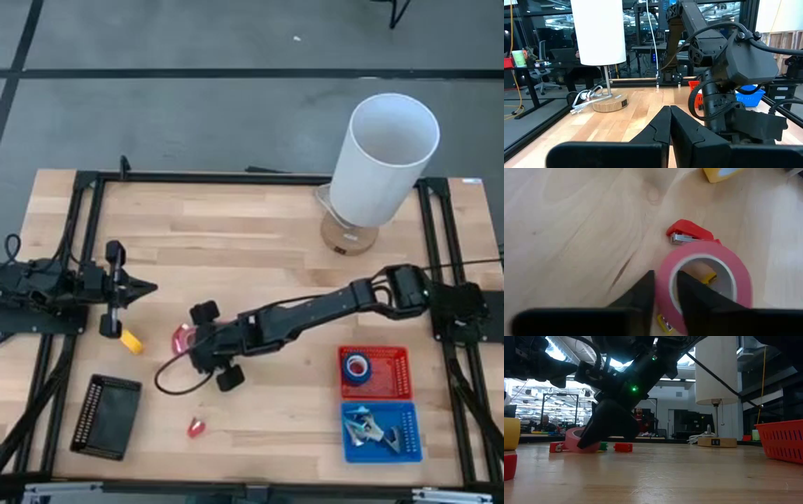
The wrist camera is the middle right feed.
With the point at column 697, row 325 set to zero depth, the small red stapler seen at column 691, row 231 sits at 2in.
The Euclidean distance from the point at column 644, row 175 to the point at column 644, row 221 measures 2in.
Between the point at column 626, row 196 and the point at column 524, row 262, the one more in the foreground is the point at column 524, row 262.
